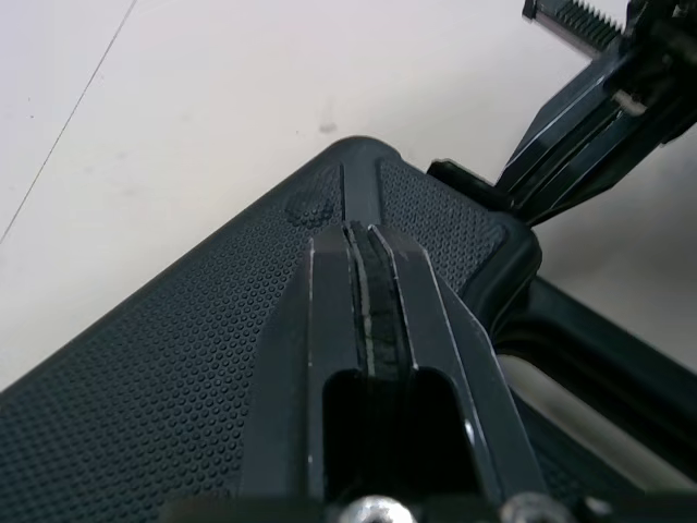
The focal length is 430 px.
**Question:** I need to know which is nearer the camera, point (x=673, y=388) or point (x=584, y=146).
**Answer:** Point (x=673, y=388)

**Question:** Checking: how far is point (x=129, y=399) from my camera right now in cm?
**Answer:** 9.4 cm

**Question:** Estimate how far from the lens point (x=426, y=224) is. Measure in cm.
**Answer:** 12.1 cm

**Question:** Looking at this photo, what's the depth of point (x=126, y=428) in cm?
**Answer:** 9.0 cm

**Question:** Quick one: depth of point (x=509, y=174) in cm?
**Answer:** 14.7 cm

